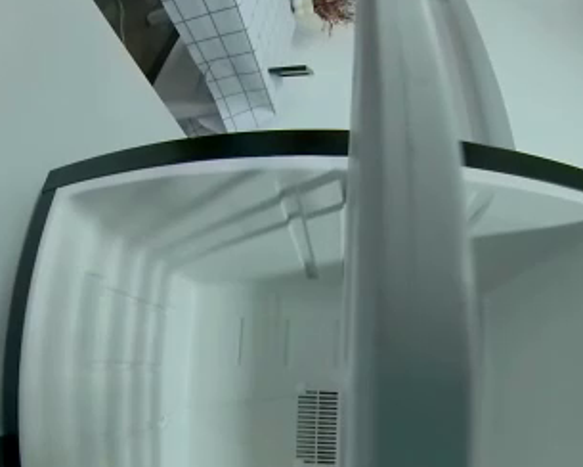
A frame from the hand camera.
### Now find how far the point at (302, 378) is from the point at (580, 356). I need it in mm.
That's roughly 284 millimeters.

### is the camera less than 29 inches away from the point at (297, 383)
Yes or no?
yes

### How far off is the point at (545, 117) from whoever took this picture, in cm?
About 80.2 centimeters.

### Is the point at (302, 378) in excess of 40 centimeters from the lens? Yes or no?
no

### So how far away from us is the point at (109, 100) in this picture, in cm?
It's 33.1 centimeters away.

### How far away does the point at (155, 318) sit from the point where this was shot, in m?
That's 0.305 meters.

